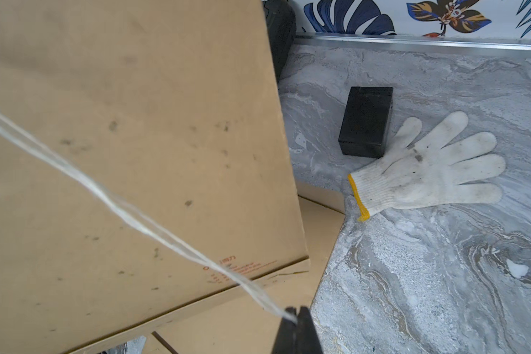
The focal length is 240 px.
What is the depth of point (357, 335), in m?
0.321
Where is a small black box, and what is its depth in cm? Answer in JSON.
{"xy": [369, 103], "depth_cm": 39.1}
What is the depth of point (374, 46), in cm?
49.5
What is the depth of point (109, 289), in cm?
15.4
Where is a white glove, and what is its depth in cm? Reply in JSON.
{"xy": [419, 175], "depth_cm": 36.4}
